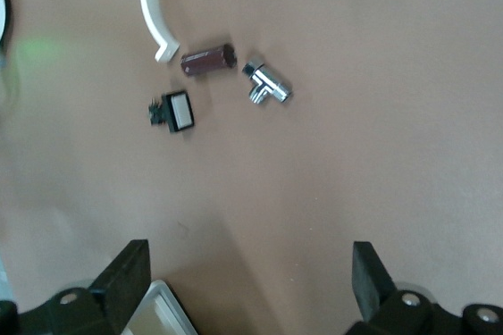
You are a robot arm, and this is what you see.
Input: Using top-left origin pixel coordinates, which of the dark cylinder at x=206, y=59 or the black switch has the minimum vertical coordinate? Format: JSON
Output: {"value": "the dark cylinder"}
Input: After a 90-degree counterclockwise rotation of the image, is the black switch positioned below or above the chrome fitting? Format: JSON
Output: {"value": "below"}
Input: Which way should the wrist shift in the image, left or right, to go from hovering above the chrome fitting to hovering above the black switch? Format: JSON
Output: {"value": "left"}
